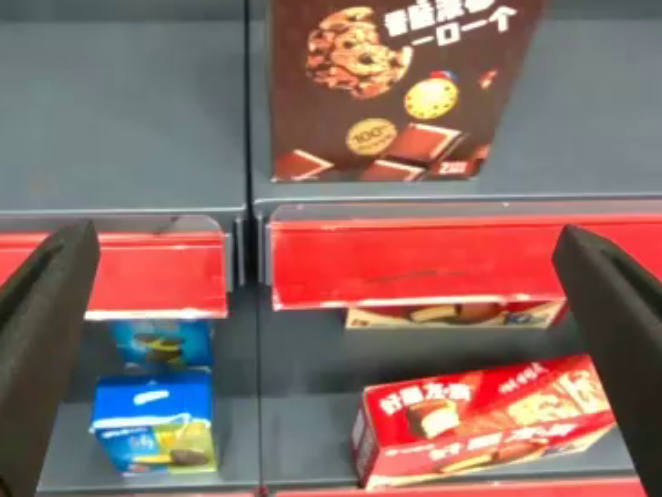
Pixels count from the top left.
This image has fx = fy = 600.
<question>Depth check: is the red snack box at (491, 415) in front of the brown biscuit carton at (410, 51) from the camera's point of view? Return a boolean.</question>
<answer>false</answer>
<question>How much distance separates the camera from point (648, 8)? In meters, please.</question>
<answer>about 0.354 metres</answer>
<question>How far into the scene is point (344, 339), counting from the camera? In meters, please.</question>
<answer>about 0.681 metres</answer>
